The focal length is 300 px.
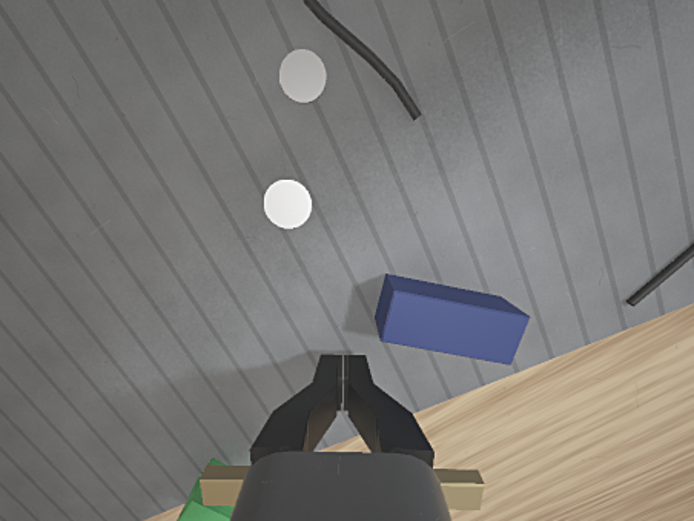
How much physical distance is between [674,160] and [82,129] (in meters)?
0.280

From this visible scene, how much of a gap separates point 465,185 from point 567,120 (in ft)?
0.171

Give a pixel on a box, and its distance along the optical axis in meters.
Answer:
(449, 320), 0.135 meters

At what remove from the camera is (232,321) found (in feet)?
0.536

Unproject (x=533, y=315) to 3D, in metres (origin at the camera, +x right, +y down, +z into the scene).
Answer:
(0.102, 0.031, 0.166)

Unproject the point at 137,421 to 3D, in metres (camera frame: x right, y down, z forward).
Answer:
(-0.129, 0.100, 0.177)

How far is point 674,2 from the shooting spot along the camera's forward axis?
13.4cm

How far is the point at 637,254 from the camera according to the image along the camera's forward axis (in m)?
0.159

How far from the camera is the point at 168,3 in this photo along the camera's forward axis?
13.0 cm

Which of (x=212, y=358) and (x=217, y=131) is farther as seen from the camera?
(x=212, y=358)

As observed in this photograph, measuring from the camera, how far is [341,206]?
15.0cm

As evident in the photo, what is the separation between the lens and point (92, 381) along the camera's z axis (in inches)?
6.72

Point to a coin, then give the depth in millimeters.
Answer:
[287,203], 147 millimeters

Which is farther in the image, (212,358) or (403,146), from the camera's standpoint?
(212,358)

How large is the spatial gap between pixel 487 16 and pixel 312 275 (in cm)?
13.9

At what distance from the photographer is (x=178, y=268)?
0.156 m

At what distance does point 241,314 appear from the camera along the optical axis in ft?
0.533

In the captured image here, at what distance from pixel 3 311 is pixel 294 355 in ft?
0.524
